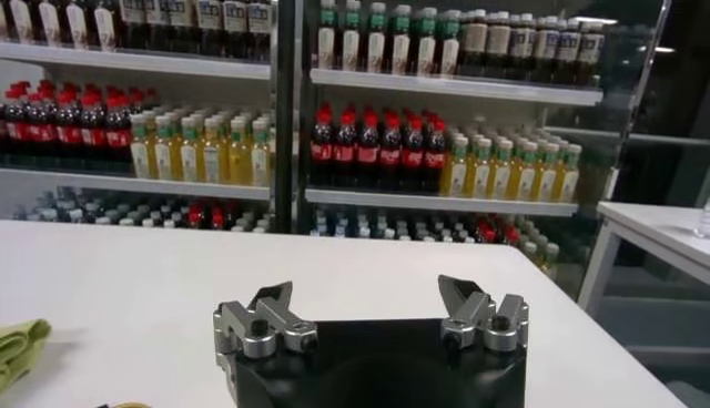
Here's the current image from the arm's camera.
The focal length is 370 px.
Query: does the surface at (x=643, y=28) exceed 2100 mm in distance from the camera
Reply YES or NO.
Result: NO
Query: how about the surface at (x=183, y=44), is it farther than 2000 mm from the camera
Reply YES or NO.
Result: NO
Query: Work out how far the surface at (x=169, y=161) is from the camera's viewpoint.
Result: The surface at (x=169, y=161) appears at a camera distance of 1110 mm.
